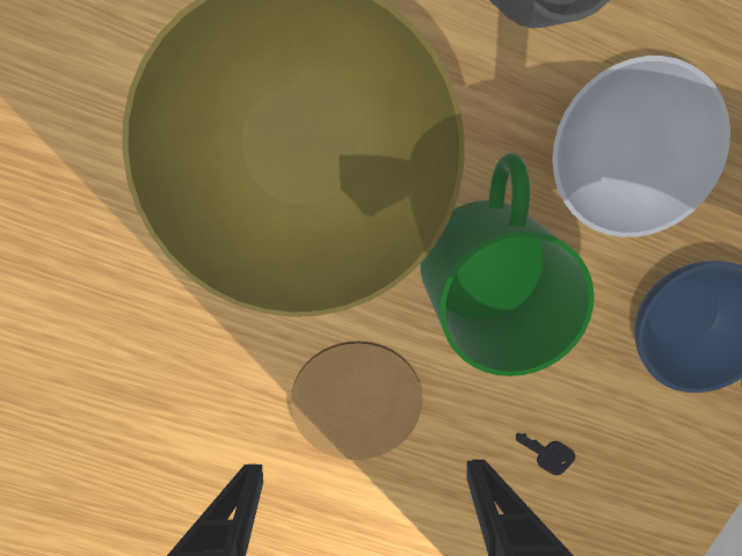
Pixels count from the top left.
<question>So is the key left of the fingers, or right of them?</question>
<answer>For the key, it's right.</answer>
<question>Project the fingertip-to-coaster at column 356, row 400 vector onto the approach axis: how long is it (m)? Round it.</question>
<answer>The coaster is 0.25 metres ahead.</answer>
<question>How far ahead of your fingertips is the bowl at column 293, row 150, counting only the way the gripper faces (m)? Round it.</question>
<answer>About 0.24 metres along the axis.</answer>
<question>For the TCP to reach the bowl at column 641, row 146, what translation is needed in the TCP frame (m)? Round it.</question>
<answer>Head 0.18 metres to the right, 0.07 metres up and 0.25 metres forward.</answer>
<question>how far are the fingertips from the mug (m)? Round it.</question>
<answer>The mug is 0.27 metres away.</answer>
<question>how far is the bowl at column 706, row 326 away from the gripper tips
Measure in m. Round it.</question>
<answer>It's 0.36 metres.</answer>
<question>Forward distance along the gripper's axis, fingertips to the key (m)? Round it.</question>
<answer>The key is 0.26 metres ahead.</answer>
